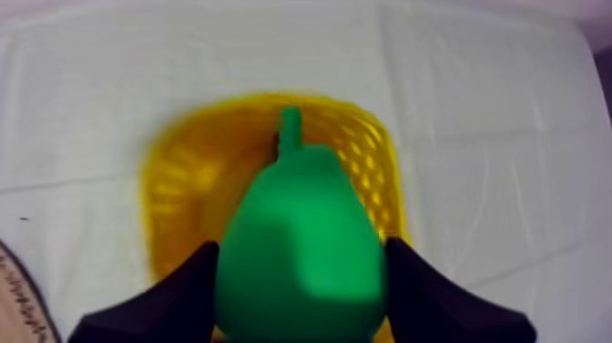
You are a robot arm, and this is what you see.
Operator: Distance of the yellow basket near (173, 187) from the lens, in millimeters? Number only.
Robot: 250
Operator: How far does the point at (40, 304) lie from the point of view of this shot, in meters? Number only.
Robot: 0.256
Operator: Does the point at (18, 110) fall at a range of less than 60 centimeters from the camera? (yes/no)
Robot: Yes
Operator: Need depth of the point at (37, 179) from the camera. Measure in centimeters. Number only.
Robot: 27.7
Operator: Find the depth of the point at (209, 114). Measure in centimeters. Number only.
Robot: 22.4
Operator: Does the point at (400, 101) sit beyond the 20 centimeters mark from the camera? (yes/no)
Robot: Yes
